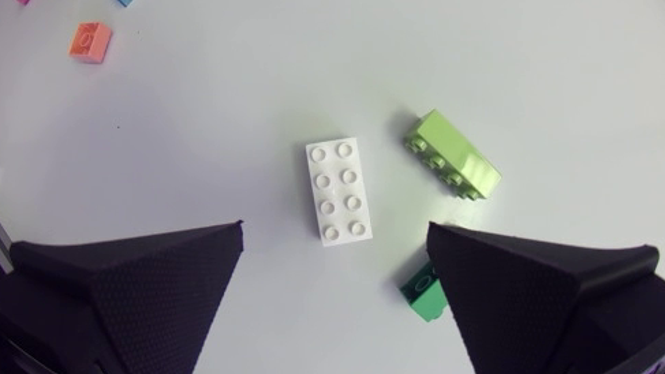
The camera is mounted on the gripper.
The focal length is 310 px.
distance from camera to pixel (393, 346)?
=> 8 inches
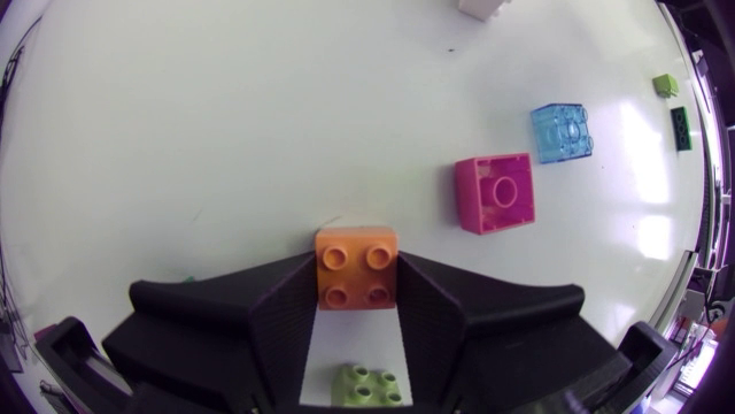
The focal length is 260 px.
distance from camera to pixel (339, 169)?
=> 5 inches
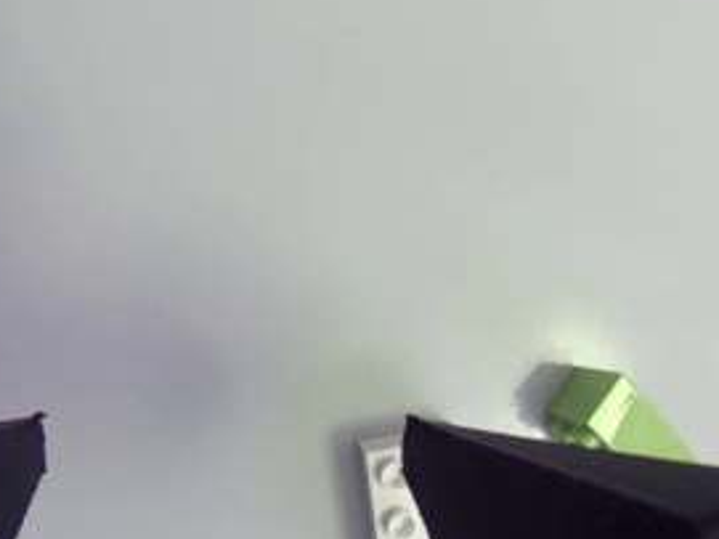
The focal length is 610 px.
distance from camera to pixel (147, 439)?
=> 7 inches
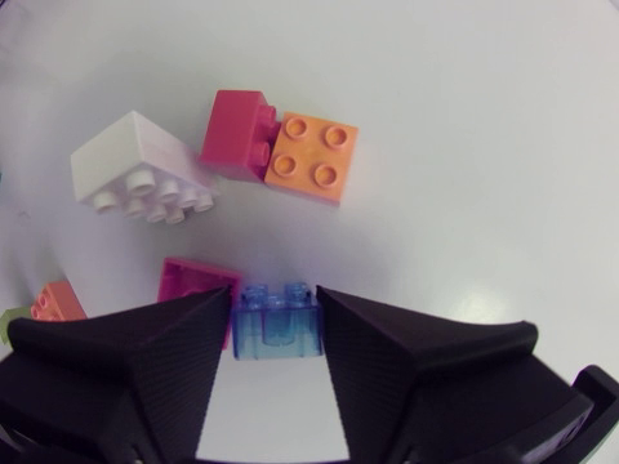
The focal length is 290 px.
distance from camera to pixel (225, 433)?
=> 5 inches
